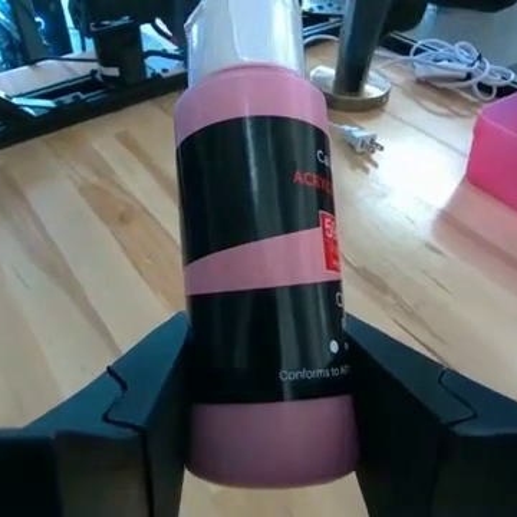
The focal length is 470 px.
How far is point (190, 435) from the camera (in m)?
0.086
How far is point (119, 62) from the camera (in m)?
0.538
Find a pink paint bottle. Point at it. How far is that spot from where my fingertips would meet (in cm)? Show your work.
Where the fingertips would meet: pixel (272, 333), depth ≈ 10.9 cm
Pink paint bottle: pixel (260, 259), depth ≈ 8.1 cm
Forward = object depth - fingertip depth = 8.1 - 10.9 = -2.8 cm
Right of the fingertips ≈ -0.5 cm
Down from the fingertips ≈ -1.8 cm
Distance = sqrt(forward^2 + right^2 + down^2) = sqrt((-2.8)^2 + (-0.5)^2 + (-1.8)^2) = 3.4 cm
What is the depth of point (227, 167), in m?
0.085
